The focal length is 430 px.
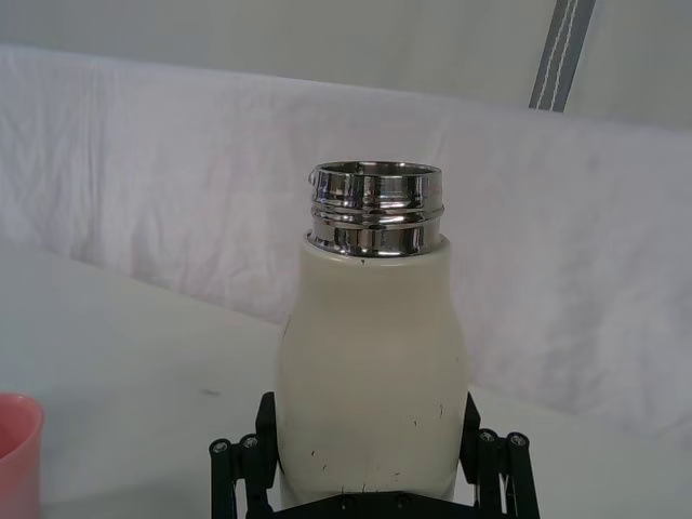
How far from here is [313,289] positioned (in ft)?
0.414

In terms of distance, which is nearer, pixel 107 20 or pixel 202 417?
pixel 202 417

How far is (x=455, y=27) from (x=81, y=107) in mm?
613

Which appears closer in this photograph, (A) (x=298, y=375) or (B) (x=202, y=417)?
(A) (x=298, y=375)

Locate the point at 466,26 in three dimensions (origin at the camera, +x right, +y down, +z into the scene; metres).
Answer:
(0.187, -0.387, 0.681)

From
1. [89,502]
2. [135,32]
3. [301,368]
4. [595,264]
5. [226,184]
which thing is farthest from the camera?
[135,32]

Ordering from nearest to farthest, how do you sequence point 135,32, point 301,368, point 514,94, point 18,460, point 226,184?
point 301,368 → point 18,460 → point 226,184 → point 514,94 → point 135,32

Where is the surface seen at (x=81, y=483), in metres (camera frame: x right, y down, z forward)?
(-0.189, 0.152, 0.295)

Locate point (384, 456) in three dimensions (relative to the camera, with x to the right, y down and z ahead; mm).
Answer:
(10, 58, 128)

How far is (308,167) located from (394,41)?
1.089ft

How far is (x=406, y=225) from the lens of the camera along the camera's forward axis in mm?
119

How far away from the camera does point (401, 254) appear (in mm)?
119

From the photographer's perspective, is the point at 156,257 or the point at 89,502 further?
the point at 156,257

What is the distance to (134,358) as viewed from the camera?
17.44 inches

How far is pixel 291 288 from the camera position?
61.6 cm

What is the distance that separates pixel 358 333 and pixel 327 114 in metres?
0.466

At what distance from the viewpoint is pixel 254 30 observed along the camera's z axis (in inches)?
31.80

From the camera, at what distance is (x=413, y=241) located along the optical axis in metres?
0.120

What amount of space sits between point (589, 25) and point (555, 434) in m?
0.573

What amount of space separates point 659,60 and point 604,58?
0.068m

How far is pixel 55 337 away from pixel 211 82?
1.234 feet

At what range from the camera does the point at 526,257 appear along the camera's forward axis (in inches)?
19.58

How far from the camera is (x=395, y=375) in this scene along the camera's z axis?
123 mm
